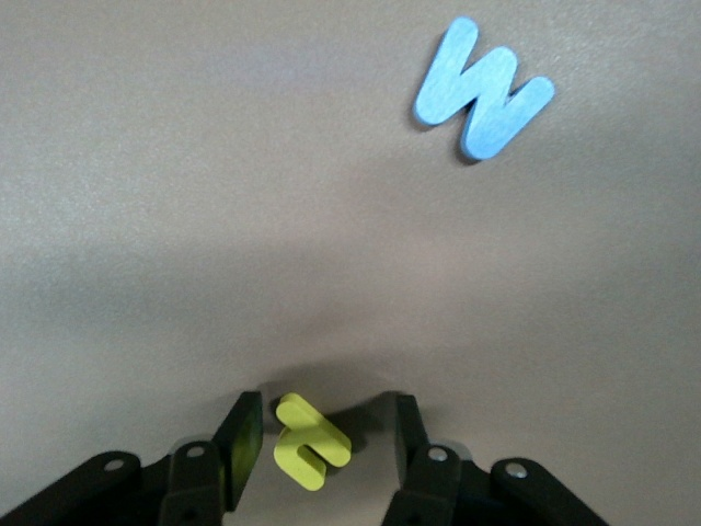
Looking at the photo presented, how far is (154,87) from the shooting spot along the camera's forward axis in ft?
0.45

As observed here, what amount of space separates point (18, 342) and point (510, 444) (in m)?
0.19

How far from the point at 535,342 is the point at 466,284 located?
0.112 feet

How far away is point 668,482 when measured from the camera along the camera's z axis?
0.542ft

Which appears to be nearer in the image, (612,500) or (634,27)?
(634,27)

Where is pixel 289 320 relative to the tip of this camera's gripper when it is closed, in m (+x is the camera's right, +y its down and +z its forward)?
(-0.013, -0.043, -0.013)

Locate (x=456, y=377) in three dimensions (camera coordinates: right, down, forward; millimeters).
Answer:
(38, 40, 155)

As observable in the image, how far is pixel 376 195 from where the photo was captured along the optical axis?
143 millimetres

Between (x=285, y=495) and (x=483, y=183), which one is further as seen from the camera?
(x=285, y=495)

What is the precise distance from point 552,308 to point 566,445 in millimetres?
56

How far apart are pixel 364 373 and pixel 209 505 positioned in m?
0.08

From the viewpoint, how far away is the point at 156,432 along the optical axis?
0.525 ft

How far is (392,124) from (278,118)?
3.7cm

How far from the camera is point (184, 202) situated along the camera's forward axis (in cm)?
14.3

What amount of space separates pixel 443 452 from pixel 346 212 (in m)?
0.08

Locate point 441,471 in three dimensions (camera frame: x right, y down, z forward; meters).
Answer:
(0.022, 0.052, 0.107)

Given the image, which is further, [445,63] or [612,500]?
[612,500]

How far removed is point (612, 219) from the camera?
0.14m

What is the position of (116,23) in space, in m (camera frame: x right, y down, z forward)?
(-0.075, -0.077, 0.132)

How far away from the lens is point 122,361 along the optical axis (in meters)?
0.15

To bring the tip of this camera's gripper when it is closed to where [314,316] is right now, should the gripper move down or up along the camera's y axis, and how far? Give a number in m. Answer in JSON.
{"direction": "up", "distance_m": 0.045}

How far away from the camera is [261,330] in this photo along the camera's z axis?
15.2 cm

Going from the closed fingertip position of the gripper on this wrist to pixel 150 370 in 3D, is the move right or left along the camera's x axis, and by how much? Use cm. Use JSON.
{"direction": "left", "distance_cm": 6.4}

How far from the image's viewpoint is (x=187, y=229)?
145 mm

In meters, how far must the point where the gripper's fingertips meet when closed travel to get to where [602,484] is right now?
0.11
